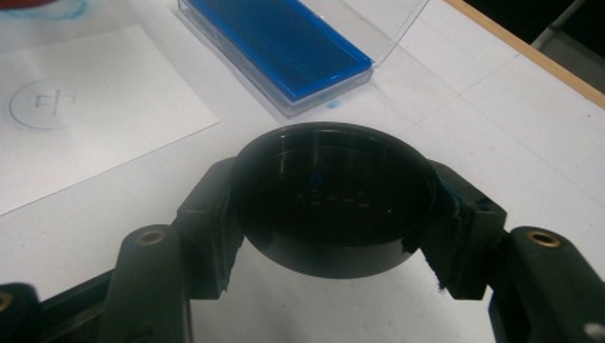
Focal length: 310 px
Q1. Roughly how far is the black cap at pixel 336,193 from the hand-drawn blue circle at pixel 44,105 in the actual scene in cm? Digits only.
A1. 16.4

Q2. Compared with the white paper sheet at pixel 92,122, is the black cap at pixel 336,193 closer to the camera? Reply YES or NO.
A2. YES

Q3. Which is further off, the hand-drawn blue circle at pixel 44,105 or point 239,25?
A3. point 239,25

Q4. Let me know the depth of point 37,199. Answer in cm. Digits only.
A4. 13.6

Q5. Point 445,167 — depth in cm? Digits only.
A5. 10.0

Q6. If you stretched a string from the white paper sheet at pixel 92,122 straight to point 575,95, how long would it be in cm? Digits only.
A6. 42.7

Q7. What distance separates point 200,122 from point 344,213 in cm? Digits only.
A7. 11.6

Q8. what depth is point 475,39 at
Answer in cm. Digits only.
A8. 33.9

